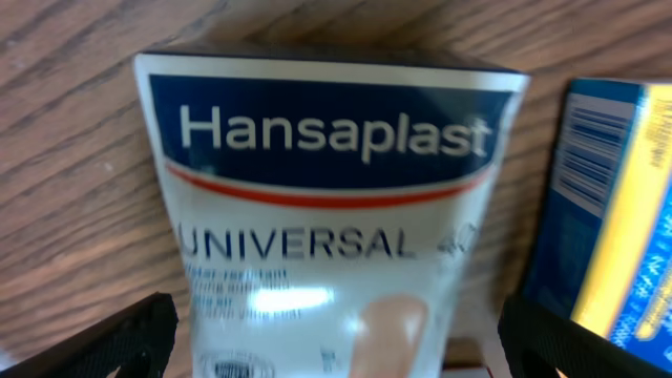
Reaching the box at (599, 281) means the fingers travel 8.0cm right, 0.3cm up and 0.9cm forward.
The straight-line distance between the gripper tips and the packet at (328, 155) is 4.9cm.
